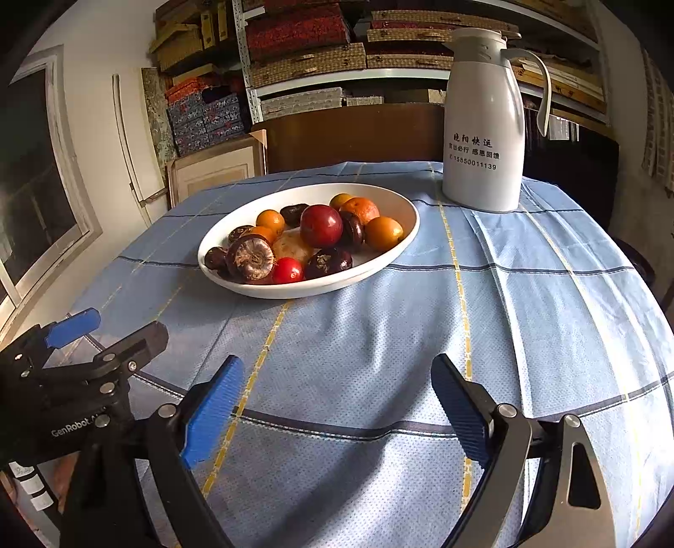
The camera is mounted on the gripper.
whats closer to the camera the red tomato seen at (x=289, y=271) or the white thermos jug seen at (x=483, y=103)
Tell me briefly.
Pretty sure it's the red tomato.
Judging by the image, how wide do you think the red fruit seen at (x=319, y=221) is? Tell me briefly.
Somewhere near 39 mm.
What is the distance between the red fruit seen at (x=319, y=221) and the dark fruit seen at (x=328, y=261), measured point to point? Tell me briefly.
roughly 37 mm
Estimate depth: the red fruit seen at (x=319, y=221). Tell me briefly.
The depth is 226 mm.
